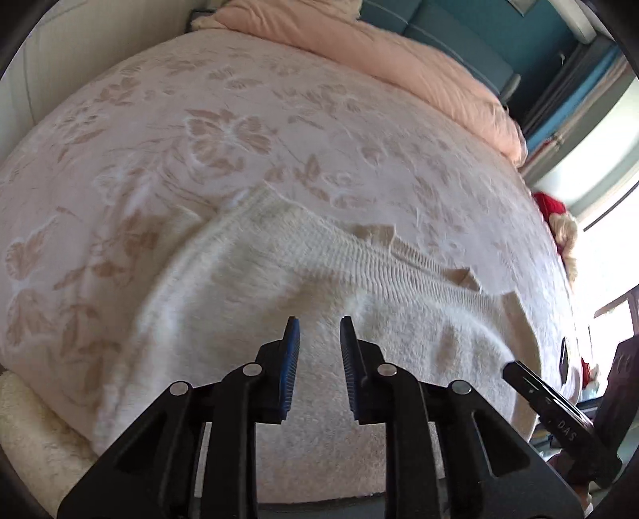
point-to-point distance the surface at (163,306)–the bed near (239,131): 25 cm
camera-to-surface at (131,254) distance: 17 cm
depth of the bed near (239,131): 29 cm
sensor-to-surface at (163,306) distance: 15 cm
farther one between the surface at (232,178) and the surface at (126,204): the surface at (232,178)
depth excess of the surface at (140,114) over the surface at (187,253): 6 cm
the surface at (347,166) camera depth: 34 cm
